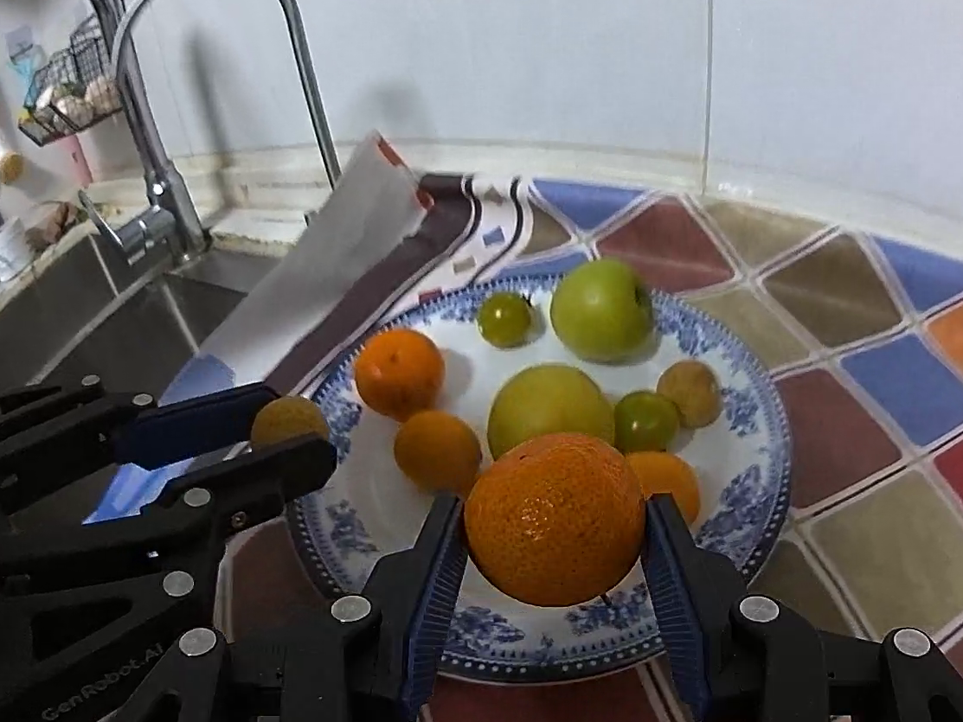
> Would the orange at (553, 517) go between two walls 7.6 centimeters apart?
yes
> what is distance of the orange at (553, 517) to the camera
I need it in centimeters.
10.2
